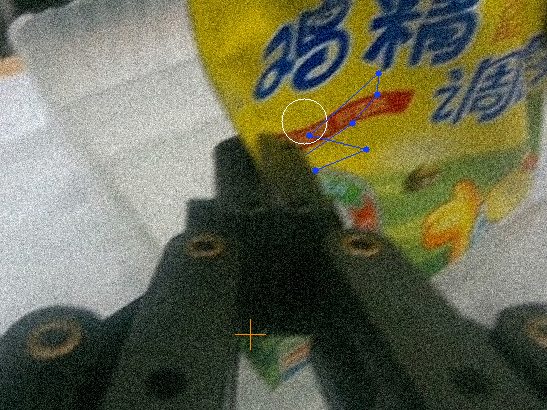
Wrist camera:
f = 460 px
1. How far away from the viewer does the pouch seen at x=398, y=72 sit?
11 centimetres
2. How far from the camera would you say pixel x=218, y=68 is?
9 centimetres
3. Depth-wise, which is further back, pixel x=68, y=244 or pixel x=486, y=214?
pixel x=68, y=244
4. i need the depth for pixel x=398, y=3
11 centimetres
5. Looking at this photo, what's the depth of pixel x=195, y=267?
7 centimetres
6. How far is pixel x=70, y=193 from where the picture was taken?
25 centimetres
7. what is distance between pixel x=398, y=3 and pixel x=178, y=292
8 centimetres
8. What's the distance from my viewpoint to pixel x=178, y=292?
7 centimetres
